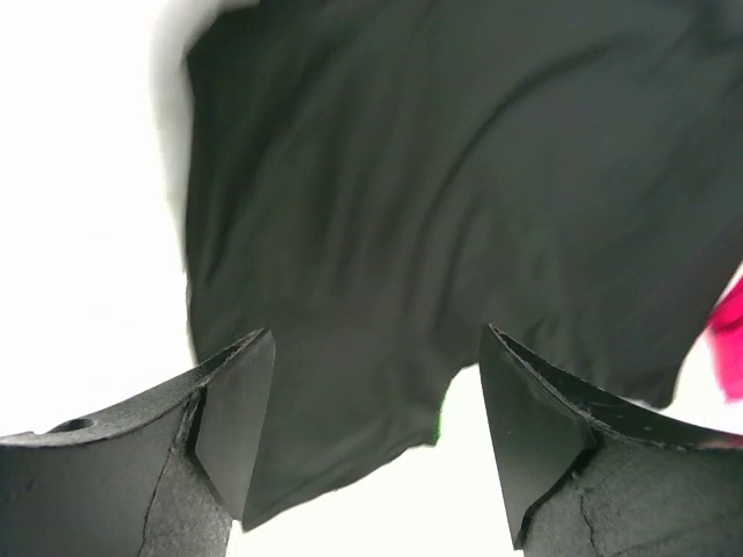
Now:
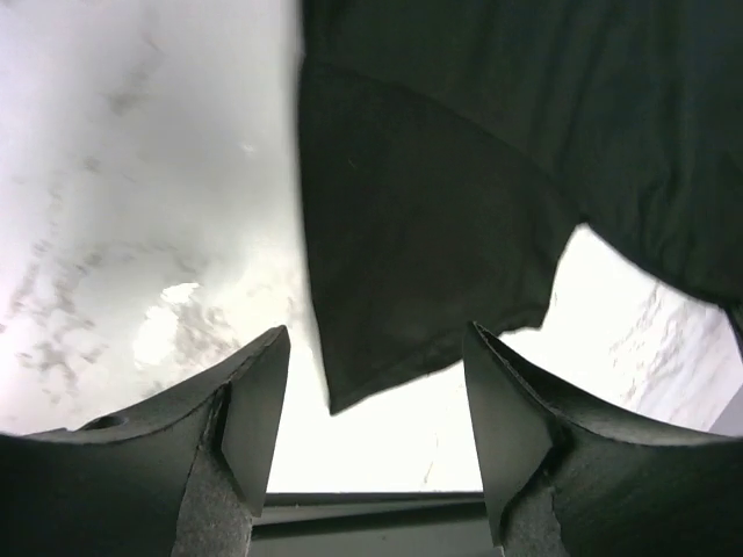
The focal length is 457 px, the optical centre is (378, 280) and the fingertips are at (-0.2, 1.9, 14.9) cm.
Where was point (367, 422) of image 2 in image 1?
[284, 534]
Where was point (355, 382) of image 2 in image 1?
[264, 506]
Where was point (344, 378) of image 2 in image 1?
[252, 505]
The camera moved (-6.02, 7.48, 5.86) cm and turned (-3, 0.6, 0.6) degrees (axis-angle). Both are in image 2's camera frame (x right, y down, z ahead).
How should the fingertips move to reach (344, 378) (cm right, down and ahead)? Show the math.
Match in image 1: (252, 505)
Lens distortion: small
Without the rotation = (252, 505) rotated by (3, -0.6, -0.6) degrees = (252, 478)
Parallax in y = 478 - 378 = 100 px
Pixels from centre = 478 - 280 = 198 px
Depth = (focal length * move down - pixels from centre * move ahead) / parallax = (457 * 7.48 - 198 * 5.86) / 100 = (3418.36 - 1160.28) / 100 = 2258.08 / 100 = 22.6 cm
Right of the camera = (x - centre x) * depth / focal length = (344 - 378) * 22.6 / 457 = -1.7 cm
Down from the camera = (y - centre y) * depth / focal length = (378 - 280) * 22.6 / 457 = 4.8 cm
Offset = (right, down, depth) - fingertips = (-1.7, 4.8, 22.6) - (-0.2, 1.9, 14.9) = (-1.5, 2.9, 7.7) cm
Is that point where the fingertips would close? no
